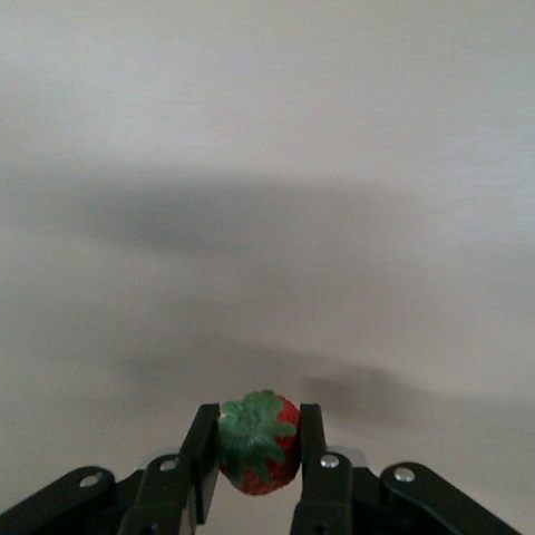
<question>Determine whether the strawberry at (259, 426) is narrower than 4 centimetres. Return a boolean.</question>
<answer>True</answer>
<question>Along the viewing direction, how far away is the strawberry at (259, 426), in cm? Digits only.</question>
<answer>13.2</answer>
